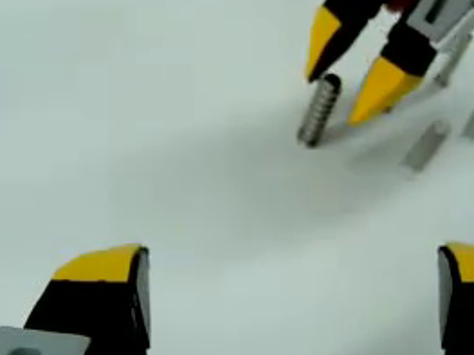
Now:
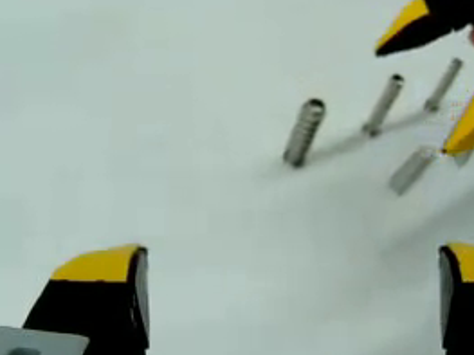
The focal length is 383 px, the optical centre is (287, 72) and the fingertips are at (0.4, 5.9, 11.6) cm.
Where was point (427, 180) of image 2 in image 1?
[442, 156]
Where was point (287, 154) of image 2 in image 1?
[301, 133]
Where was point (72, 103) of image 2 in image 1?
[69, 94]
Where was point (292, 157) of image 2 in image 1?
[307, 136]
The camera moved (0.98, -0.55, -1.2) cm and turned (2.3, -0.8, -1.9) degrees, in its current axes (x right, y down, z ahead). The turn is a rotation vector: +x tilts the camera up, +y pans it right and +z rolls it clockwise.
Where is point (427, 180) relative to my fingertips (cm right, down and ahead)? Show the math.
In image 1: (442, 156)
Lens distortion: large, but it mostly cancels out here
Without the rotation = (442, 156) rotated by (-2.3, 0.8, 1.9) degrees = (447, 178)
Parallax in x = 447 - 427 = 20 px
Pixels from centre = 447 - 287 = 160 px
Depth = (focal length × move right - pixels from centre × move ahead) / parallax = (383 × 0.98 - 160 × (-1.2)) / 20 = (375.34 - (-192)) / 20 = 567.34 / 20 = 28.4 cm
Right of the camera ≈ 11.3 cm
Down from the camera ≈ 8.7 cm
From the fingertips = (right, down, depth) - fingertips = (11.3, 8.7, 28.4) - (0.4, 5.9, 11.6) = (10.9, 2.8, 16.8) cm
If I closed now, would that point be between the fingertips? no
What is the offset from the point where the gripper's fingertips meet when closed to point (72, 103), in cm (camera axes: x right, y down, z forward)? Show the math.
In image 1: (69, 94)
Lens distortion: too large to triangulate
Depth ≈ 25.6 cm
Right of the camera ≈ -16.1 cm
Down from the camera ≈ 2.4 cm
From the fingertips = (right, down, depth) - fingertips = (-16.1, 2.4, 25.6) - (0.4, 5.9, 11.6) = (-16.5, -3.5, 14.0) cm
If I closed now, would that point be between the fingertips? no
